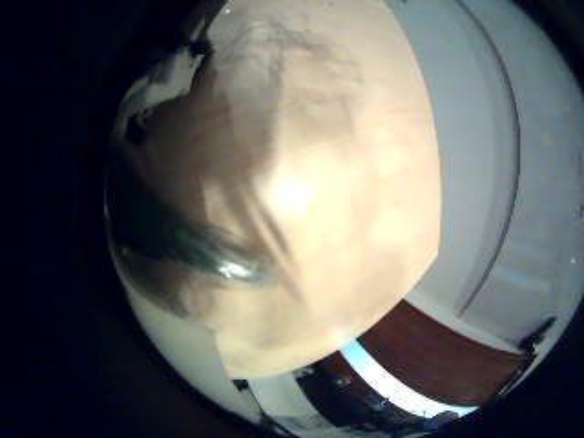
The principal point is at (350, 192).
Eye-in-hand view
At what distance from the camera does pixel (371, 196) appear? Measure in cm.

approx. 9.1cm

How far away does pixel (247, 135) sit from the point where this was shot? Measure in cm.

approx. 4.8cm

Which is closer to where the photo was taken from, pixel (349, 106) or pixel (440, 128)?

pixel (349, 106)

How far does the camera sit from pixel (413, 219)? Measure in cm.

approx. 12.7cm

